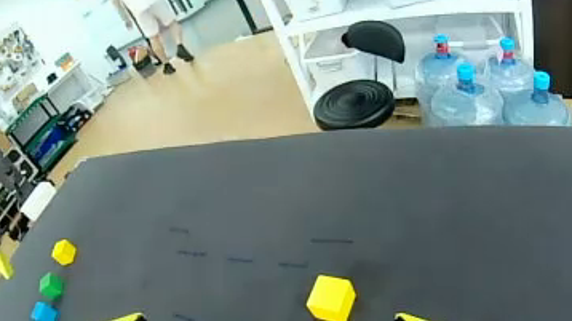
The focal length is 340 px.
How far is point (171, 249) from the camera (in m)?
0.44
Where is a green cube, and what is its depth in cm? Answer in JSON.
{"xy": [53, 288], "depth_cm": 45.3}
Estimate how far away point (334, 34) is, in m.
1.65
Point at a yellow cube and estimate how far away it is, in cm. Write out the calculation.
Position in the image: (333, 296)
Edges: (323, 320), (339, 278)
Span in pixels = √((339 - 323)² + (320 - 278)²) = 45 px
Actual span ≈ 3.9 cm
Distance = focal length · actual span / span in pixels = 340 · 3.9 / 45 = 29.5 cm
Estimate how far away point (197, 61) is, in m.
3.80
